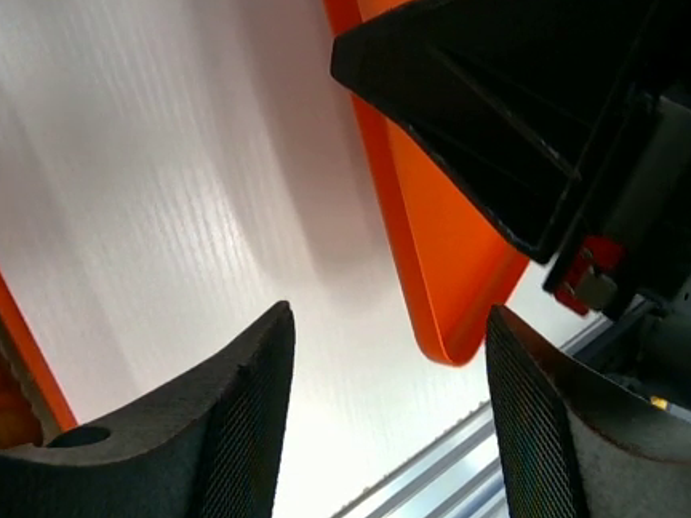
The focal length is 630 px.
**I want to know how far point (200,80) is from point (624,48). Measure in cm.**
14.9 centimeters

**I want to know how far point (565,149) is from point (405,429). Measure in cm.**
22.5 centimeters

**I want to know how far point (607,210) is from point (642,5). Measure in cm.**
3.5 centimeters

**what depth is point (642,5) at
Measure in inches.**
4.0 inches

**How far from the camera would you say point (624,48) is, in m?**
0.107 meters

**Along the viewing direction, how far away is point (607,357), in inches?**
16.0 inches

